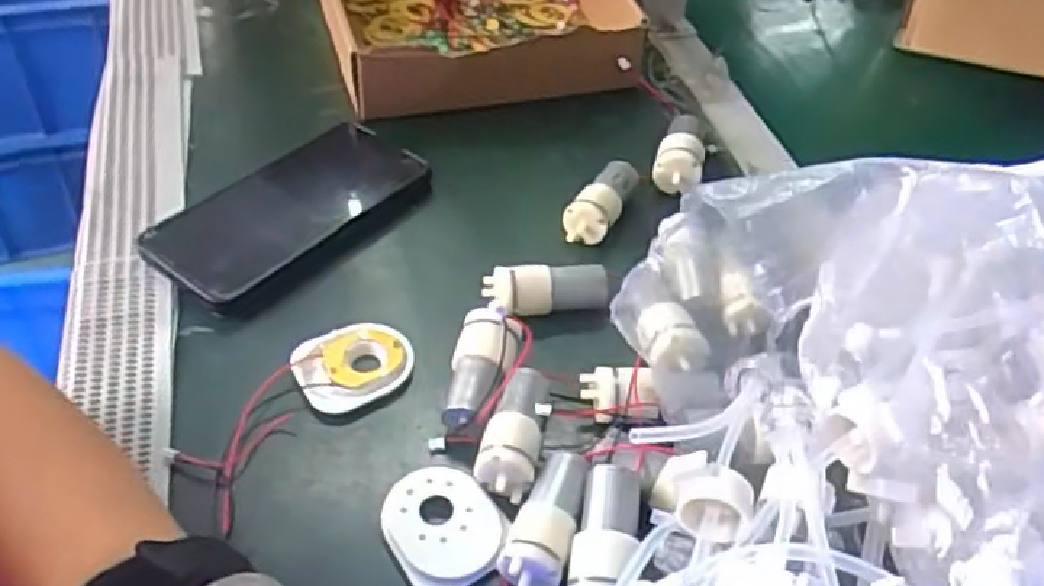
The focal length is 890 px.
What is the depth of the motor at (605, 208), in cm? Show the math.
Edge pixels: (628, 162), (568, 242)
Real size parallel to the image plane ≈ 6.1 cm
Apparent size = √((628 − 568)² + (242 − 162)²) = 100 px
Distance = focal length × real size / apparent size = 890 × 6.1 / 100 = 54.3 cm
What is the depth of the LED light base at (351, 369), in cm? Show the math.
Edge pixels: (299, 388), (410, 343)
Real size parallel to the image plane ≈ 6.1 cm
Apparent size = √((410 − 299)² + (388 − 343)²) = 120 px
Distance = focal length × real size / apparent size = 890 × 6.1 / 120 = 45.2 cm
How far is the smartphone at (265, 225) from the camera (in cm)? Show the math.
Edge pixels: (168, 276), (404, 149)
Real size parallel to the image plane ≈ 15.7 cm
Apparent size = √((404 − 168)² + (276 − 149)²) = 268 px
Distance = focal length × real size / apparent size = 890 × 15.7 / 268 = 52.1 cm
